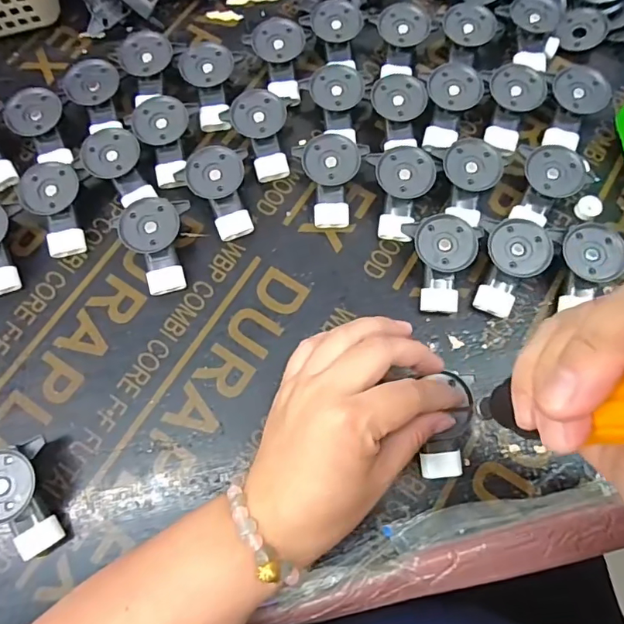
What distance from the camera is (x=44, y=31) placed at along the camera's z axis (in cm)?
43.8

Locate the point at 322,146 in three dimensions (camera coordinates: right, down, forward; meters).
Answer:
(0.008, -0.125, 0.366)

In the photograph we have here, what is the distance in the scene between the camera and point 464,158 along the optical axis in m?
0.363

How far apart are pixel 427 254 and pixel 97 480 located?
27.2cm

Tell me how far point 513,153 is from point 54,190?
0.358 m

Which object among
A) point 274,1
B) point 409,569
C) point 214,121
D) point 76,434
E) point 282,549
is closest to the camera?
point 282,549

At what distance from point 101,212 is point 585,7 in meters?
0.449

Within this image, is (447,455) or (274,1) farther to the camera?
(274,1)

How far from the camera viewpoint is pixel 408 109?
37.8cm

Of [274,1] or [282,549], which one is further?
[274,1]

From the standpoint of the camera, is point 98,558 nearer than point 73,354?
Yes

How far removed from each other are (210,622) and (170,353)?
0.173 meters

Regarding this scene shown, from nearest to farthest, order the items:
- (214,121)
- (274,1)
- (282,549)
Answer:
(282,549)
(214,121)
(274,1)

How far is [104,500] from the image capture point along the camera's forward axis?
12.43 inches

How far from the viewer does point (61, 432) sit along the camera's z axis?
1.085ft

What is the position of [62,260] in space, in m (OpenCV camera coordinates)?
(-0.190, -0.039, 0.369)

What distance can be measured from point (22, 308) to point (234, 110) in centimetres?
21.9

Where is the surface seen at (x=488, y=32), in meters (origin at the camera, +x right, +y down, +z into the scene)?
(0.146, -0.230, 0.398)

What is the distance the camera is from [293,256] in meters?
0.369

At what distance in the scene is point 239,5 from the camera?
44.8 cm

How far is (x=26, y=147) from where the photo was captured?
40.0cm

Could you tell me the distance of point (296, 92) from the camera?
1.309 ft

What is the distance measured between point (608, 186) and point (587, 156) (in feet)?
0.103
